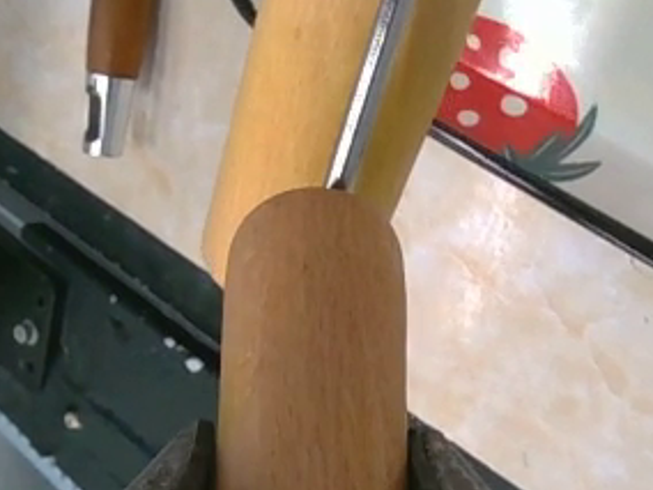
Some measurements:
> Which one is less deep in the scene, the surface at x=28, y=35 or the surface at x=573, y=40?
The surface at x=573, y=40 is nearer.
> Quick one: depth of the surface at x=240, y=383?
Roughly 5 inches from the viewpoint.
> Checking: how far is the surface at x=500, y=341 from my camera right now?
The depth is 14 inches.
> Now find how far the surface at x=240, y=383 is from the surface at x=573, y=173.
approx 8 inches
